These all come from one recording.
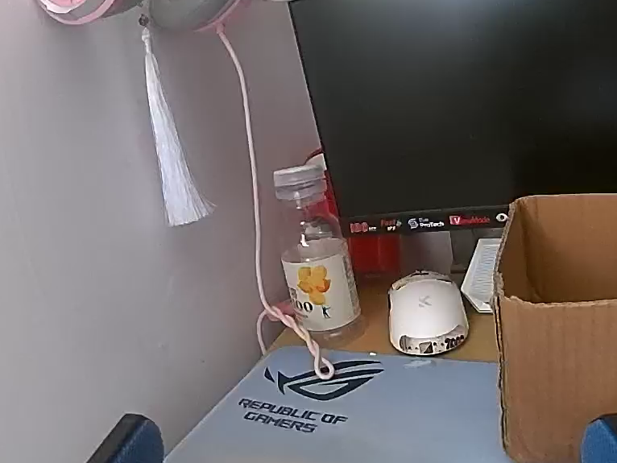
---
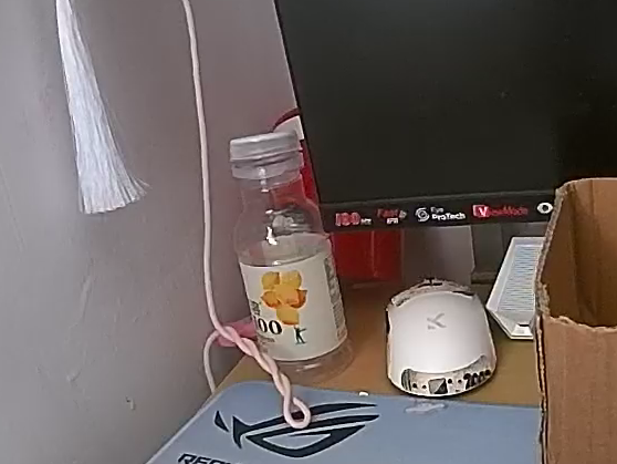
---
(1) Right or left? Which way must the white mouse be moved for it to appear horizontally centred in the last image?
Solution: left
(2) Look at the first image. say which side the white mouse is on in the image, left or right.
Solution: right
